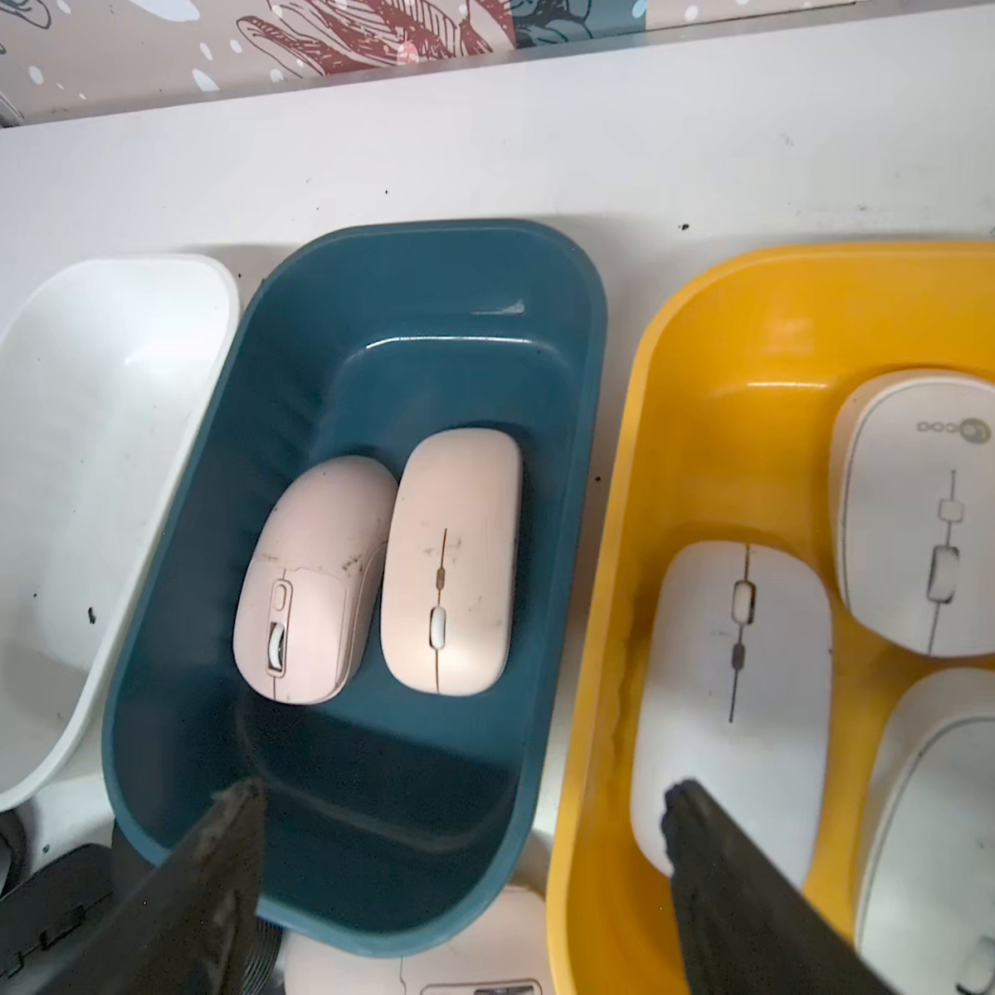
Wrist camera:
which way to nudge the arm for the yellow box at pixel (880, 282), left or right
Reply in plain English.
The lateral correction needed for the yellow box at pixel (880, 282) is to the right.

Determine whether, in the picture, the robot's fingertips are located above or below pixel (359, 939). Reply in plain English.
In the picture, the robot's fingertips are above pixel (359, 939).

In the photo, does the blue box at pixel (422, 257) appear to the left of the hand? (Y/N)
Y.

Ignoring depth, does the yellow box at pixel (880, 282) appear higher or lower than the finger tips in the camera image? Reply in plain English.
In the camera image, the yellow box at pixel (880, 282) appears higher than the finger tips.

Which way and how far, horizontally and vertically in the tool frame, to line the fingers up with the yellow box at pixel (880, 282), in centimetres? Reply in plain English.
In the end effector's frame, pointing the fingers straight at the yellow box at pixel (880, 282) calls for a shift of 14.0 cm to the right and 6.2 cm up.

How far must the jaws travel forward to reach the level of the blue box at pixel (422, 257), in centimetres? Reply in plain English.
The approach-axis offset between the TCP and the blue box at pixel (422, 257) is 21.0 cm.

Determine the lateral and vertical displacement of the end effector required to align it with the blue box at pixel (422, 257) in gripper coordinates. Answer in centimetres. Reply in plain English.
To center the blue box at pixel (422, 257) on the tool axis, the gripper moves 2.1 cm to the left and 6.3 cm up.

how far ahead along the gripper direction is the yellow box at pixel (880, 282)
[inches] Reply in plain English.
In the pointing direction, the distance still to close between the jaws and the yellow box at pixel (880, 282) is 5.4 in.

